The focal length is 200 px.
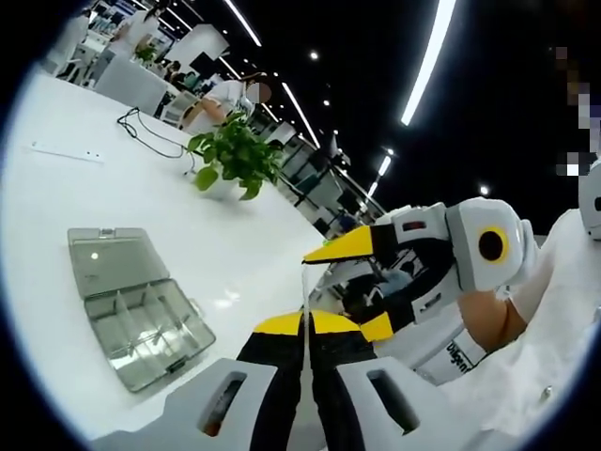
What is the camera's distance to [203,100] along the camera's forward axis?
3.762 ft

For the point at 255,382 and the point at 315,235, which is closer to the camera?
the point at 255,382

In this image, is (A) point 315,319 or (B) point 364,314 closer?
(A) point 315,319

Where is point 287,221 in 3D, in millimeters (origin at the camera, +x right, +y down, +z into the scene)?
(-110, -21, 1259)

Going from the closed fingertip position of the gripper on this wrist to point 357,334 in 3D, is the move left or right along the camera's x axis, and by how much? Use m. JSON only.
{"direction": "right", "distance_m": 0.019}

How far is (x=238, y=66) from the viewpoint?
4159 mm

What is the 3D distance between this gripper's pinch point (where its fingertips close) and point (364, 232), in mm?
66

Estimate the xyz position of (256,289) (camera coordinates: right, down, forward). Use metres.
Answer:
(-0.122, 0.165, 0.472)

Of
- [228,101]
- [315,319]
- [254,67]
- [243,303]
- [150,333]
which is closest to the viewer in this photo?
[315,319]

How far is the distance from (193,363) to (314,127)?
5.843 meters

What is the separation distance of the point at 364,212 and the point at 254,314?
5416 millimetres

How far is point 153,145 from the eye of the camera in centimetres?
55.2

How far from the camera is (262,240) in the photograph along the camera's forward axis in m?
0.742

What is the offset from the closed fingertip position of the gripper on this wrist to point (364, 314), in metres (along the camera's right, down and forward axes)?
(0.037, 0.002, 0.005)

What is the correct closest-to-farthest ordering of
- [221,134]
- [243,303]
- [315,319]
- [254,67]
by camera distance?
1. [315,319]
2. [243,303]
3. [221,134]
4. [254,67]

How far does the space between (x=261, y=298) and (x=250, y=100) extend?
4.961ft

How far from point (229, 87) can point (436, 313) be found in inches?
67.07

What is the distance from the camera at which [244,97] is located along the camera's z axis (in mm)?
1284

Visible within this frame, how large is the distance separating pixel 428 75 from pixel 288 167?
4.348 metres

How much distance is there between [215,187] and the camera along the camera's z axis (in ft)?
2.083

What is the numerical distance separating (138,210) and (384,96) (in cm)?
351.3

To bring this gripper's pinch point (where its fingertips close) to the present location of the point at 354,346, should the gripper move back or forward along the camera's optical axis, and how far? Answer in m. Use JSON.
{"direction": "back", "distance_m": 0.048}

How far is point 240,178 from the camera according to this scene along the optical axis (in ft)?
2.112

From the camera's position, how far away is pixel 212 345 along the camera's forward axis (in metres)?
0.250

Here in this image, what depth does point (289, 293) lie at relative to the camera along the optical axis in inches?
22.82

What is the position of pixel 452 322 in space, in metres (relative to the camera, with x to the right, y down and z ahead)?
(1.635, 1.093, 1.546)

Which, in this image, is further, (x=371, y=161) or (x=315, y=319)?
(x=371, y=161)
